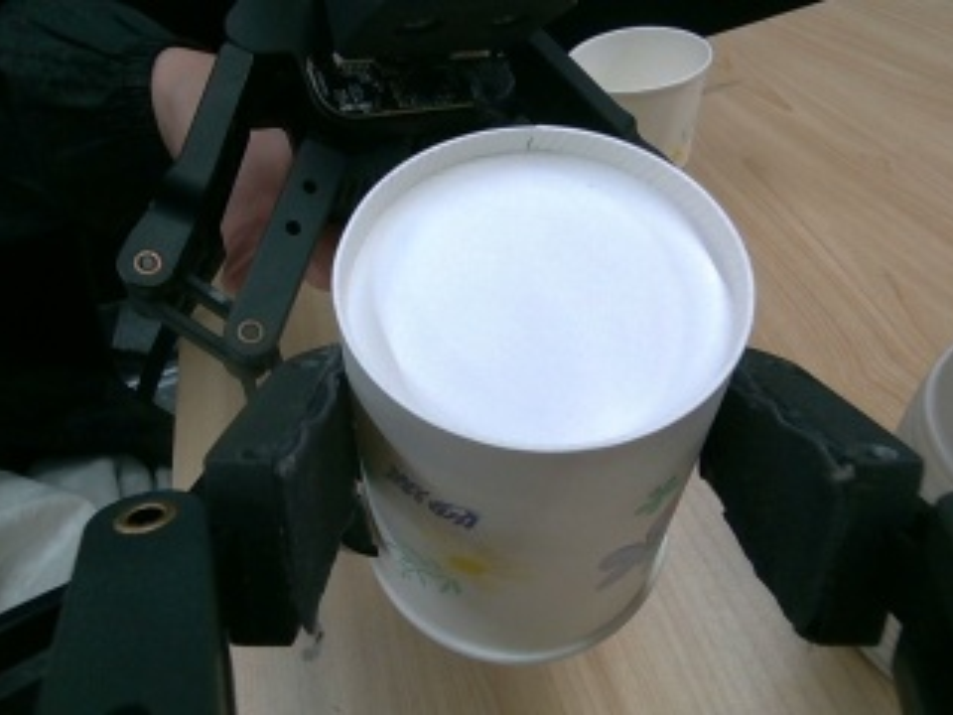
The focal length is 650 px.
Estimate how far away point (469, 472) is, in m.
0.074
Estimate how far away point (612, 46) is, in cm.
34.7
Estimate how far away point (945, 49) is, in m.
0.430
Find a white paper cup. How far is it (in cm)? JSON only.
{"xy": [543, 269], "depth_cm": 8.5}
